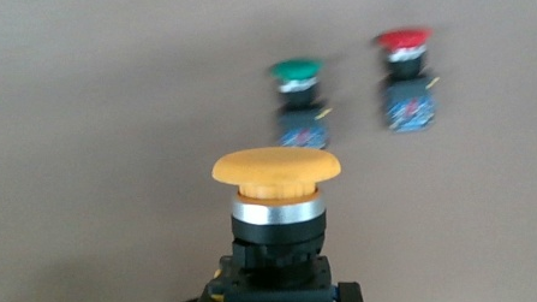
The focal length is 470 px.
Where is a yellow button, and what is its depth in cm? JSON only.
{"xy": [284, 173], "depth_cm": 13.7}
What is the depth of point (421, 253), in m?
0.444
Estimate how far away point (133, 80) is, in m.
0.394
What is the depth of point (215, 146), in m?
0.412
